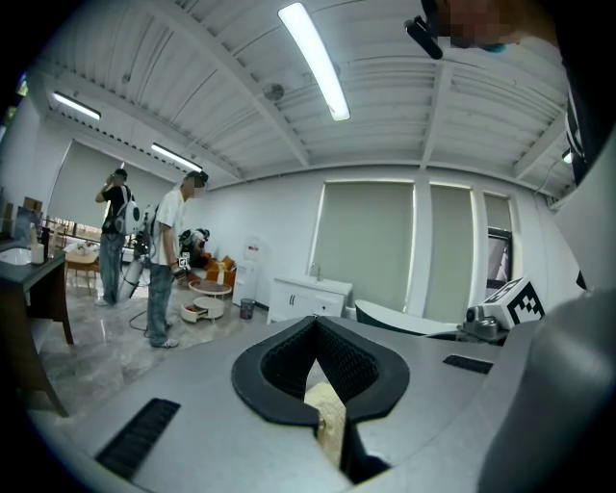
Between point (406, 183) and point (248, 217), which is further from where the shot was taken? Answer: point (248, 217)
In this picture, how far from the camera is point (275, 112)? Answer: 1.43 metres
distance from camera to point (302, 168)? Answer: 2.49 metres
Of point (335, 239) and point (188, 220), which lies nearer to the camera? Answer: point (335, 239)
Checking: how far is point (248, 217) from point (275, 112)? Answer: 2.13 metres
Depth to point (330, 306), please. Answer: 1.58 metres
